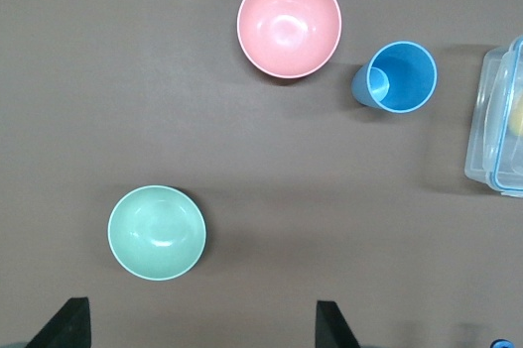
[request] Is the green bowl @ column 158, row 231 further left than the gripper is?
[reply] Yep.
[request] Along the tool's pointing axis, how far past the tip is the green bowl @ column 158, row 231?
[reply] Around 0.406 meters to go.
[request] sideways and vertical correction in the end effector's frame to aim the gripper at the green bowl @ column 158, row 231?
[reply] You'd move 0.095 meters left and 0.081 meters down.
